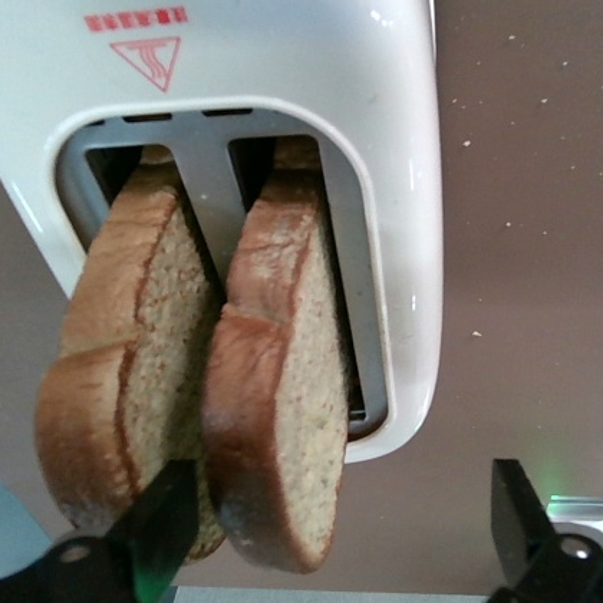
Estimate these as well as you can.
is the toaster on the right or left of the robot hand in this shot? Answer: left
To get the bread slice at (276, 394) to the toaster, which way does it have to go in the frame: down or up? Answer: up
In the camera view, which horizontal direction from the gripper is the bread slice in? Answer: left
